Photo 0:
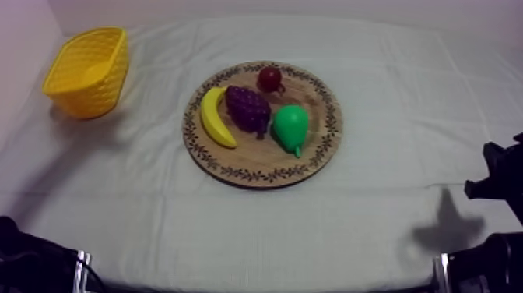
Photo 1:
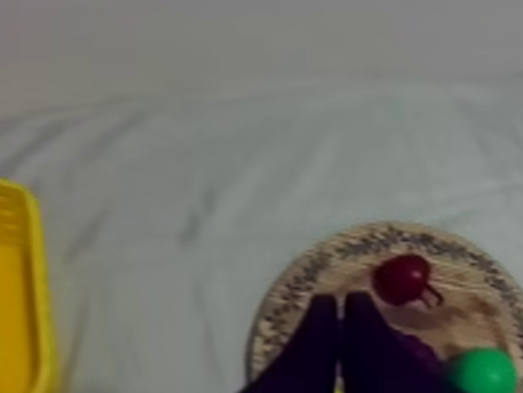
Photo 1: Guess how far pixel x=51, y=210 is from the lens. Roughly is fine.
21 in

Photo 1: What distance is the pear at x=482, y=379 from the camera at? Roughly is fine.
17 in

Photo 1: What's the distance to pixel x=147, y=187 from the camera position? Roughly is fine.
23 in

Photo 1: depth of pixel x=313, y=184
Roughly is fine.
23 in

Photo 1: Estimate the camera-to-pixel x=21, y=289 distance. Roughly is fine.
19 in

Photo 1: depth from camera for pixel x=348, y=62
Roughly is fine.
26 in

